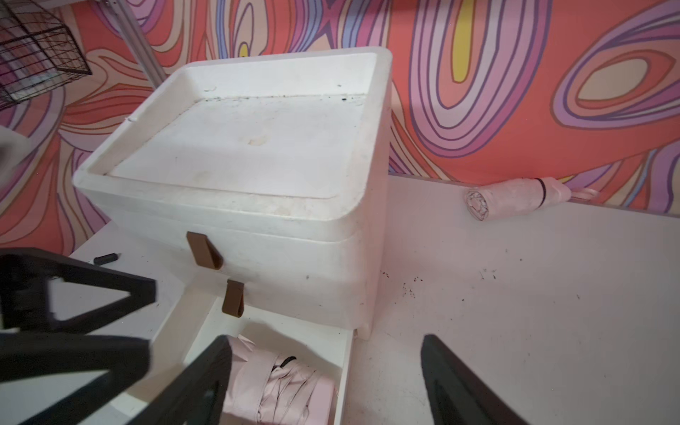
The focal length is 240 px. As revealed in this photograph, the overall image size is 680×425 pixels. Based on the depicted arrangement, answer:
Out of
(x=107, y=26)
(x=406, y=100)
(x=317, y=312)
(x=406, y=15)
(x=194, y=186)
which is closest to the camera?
(x=194, y=186)

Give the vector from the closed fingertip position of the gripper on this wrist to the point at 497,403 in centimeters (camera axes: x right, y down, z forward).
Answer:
(4.3, -0.5, -3.4)

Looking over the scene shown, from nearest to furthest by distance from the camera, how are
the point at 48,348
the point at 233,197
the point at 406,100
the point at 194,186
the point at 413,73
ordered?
the point at 48,348 < the point at 233,197 < the point at 194,186 < the point at 413,73 < the point at 406,100

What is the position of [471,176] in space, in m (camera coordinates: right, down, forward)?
(0.306, -0.071, 0.509)

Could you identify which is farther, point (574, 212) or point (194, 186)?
point (574, 212)

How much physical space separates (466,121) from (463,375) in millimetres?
483

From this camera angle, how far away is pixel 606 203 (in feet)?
1.410

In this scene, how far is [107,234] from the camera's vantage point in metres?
0.553

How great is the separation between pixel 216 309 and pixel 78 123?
0.542 metres

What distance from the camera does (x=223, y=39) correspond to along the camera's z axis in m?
0.543

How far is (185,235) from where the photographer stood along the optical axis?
0.214m

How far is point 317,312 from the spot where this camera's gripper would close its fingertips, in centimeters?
16.7

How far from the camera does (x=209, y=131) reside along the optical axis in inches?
10.41

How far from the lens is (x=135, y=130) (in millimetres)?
261

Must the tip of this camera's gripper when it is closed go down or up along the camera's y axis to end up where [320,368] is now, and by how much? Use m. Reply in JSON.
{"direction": "down", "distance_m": 0.141}

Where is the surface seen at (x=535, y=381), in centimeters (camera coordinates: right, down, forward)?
(23.9, 18.2, 27.4)

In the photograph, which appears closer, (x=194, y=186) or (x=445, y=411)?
(x=445, y=411)

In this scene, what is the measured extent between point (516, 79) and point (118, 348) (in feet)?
1.814

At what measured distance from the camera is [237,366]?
0.938 feet

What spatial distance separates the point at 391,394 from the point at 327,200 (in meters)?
0.259

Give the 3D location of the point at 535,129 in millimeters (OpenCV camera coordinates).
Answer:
(360, -134, 413)

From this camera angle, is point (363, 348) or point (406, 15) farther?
point (406, 15)

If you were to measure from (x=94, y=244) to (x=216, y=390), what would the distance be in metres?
0.672

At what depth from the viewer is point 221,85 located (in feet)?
1.039

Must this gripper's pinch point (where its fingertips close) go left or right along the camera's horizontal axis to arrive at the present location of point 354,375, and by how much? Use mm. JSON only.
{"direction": "right", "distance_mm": 33}

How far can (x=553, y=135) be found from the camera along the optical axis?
408mm

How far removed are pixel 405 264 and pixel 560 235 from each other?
10.01 inches
